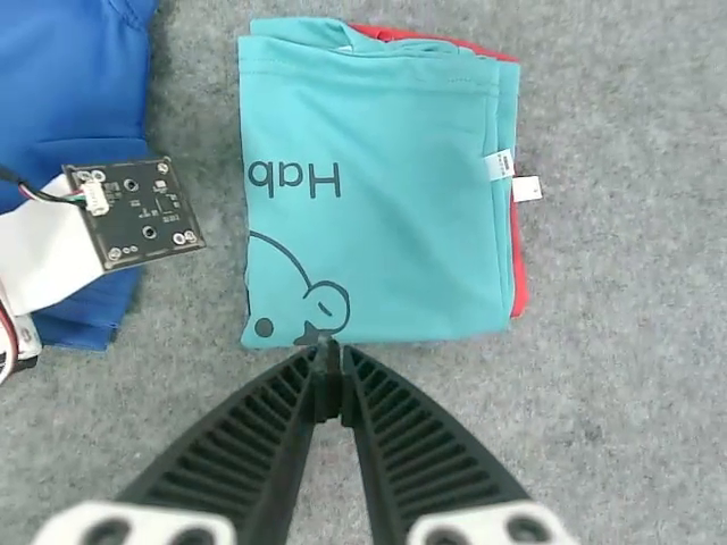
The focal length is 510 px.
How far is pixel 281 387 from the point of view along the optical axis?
11.6 cm

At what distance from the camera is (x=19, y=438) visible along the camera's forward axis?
0.864 feet

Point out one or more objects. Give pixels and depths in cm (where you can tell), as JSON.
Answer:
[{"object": "red shirt", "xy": [517, 227]}, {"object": "teal shirt", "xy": [375, 204], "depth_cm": 27.5}]

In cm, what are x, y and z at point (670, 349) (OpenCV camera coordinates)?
(21.4, 5.5, 35.5)

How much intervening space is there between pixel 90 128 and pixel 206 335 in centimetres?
12.6

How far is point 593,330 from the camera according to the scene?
0.342m

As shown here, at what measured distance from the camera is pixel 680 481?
351mm

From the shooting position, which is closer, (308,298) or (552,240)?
(308,298)

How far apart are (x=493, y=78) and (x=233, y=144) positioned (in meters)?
0.148

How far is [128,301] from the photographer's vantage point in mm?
274

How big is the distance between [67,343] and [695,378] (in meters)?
0.393

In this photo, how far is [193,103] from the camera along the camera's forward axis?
291mm

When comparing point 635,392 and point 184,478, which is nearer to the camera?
point 184,478

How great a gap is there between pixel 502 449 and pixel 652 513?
12.0cm

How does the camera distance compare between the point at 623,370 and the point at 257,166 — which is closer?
the point at 257,166

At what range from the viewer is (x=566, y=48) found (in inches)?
13.67

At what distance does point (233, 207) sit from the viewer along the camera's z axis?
293 mm

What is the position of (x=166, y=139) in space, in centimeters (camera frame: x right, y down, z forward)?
(-10.7, -7.2, 28.6)
